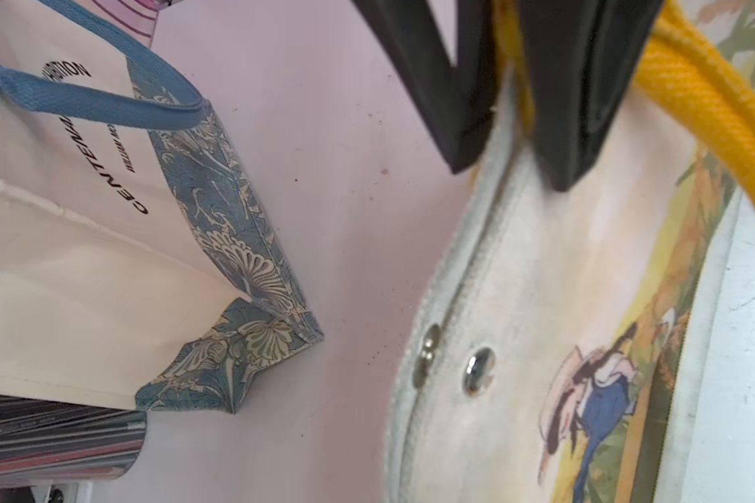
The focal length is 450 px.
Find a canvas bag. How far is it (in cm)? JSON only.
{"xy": [55, 239], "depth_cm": 21.1}
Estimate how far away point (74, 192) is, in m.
0.237
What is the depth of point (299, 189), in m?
0.442
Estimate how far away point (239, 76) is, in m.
0.529
